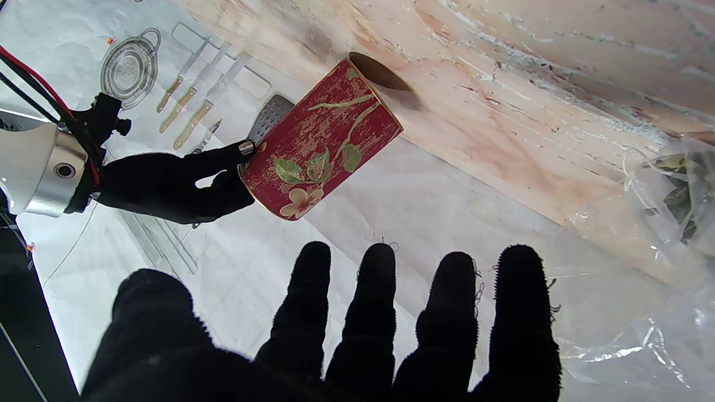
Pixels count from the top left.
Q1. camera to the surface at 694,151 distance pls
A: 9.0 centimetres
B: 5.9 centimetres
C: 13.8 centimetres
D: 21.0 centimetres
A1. C

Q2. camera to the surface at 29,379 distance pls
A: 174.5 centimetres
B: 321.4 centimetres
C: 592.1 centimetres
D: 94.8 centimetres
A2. A

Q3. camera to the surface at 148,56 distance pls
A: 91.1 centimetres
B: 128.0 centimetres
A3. A

